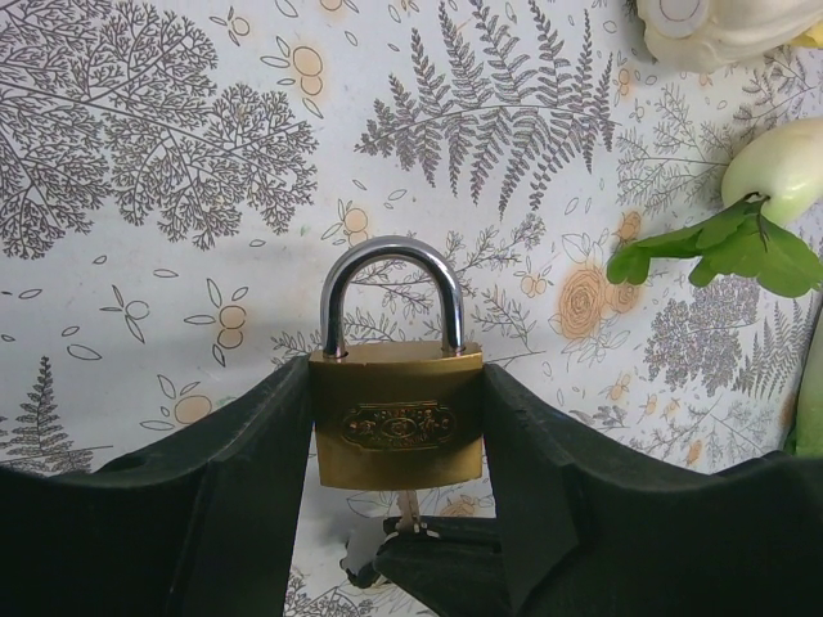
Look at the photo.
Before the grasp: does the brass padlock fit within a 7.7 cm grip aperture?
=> Yes.
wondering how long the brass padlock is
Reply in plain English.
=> Somewhere around 7.1 cm.
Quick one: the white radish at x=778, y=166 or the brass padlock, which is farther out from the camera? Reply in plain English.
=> I'd go with the white radish.
